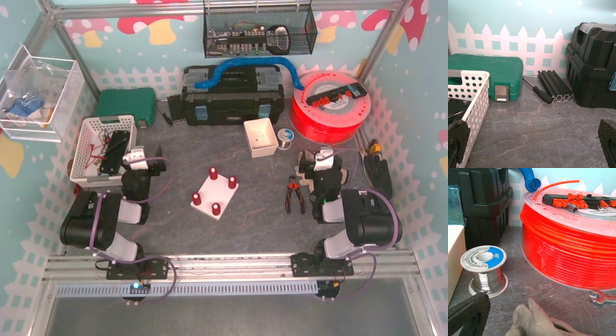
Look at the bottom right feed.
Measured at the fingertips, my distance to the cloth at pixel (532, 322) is 2.7 in.
